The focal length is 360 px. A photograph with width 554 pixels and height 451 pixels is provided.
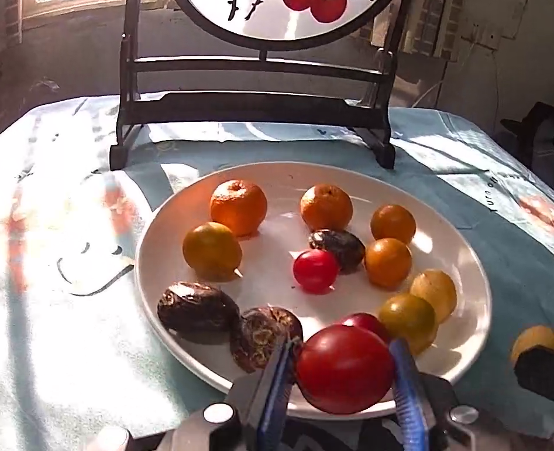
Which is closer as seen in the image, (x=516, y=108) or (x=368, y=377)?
(x=368, y=377)

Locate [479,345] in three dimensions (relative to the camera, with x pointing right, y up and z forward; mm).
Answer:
(121, -72, 184)

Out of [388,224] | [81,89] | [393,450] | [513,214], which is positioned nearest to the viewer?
[393,450]

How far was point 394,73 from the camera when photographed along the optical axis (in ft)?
1.458

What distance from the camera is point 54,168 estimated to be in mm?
367

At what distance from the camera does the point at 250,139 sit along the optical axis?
486 millimetres

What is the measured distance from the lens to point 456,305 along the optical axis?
225 millimetres

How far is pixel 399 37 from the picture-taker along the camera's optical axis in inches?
16.81

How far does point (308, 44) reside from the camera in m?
0.414

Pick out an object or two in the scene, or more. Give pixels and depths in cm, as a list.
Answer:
- plate (475, 293): 23.4 cm
- red tomato (344, 376): 9.8 cm

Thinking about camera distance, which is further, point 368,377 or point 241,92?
point 241,92

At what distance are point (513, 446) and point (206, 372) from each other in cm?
14.1

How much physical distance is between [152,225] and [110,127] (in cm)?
31.7

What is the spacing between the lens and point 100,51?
89.2 centimetres

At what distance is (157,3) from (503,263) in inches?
41.20

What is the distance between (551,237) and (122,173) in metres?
0.505

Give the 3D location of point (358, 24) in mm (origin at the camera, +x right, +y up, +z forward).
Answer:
(90, 254, 393)

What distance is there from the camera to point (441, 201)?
38.5 cm
